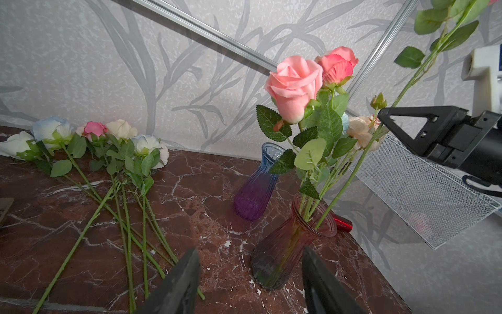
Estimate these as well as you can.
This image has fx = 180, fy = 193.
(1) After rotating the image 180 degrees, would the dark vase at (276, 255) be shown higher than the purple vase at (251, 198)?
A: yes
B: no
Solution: A
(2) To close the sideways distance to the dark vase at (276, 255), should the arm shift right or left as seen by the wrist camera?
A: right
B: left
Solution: A
